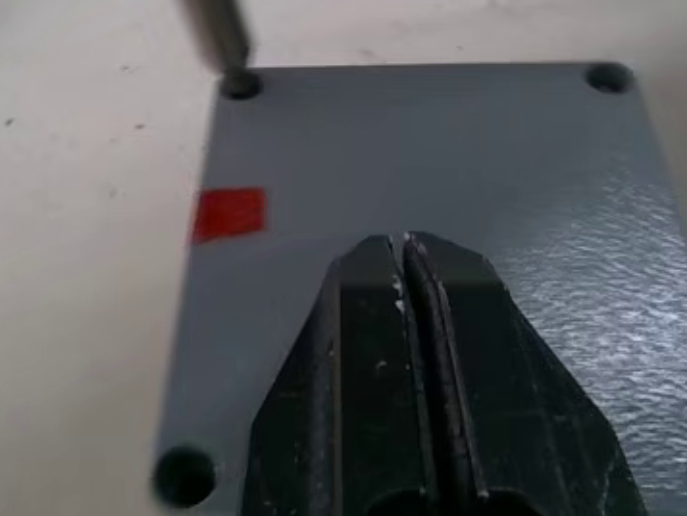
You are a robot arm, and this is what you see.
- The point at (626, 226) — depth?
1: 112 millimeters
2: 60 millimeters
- 1
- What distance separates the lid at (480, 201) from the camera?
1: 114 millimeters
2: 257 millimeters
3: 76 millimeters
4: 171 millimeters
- 1
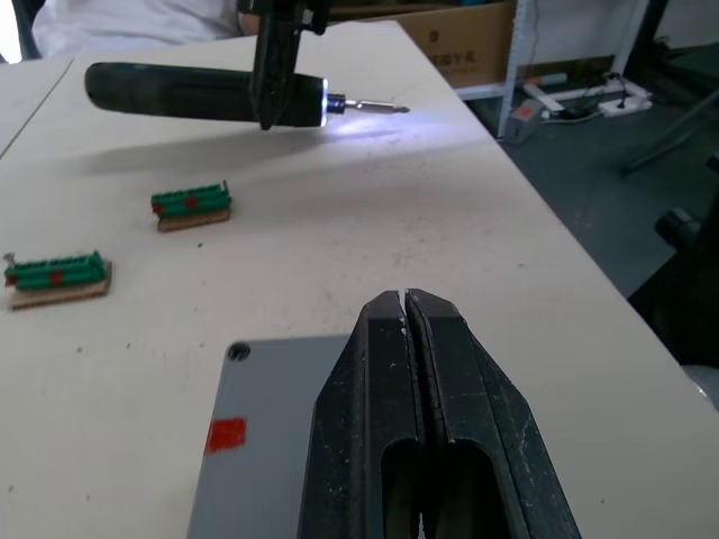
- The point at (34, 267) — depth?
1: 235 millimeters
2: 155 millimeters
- 1
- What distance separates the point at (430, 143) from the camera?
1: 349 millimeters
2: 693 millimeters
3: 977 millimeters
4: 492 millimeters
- 1
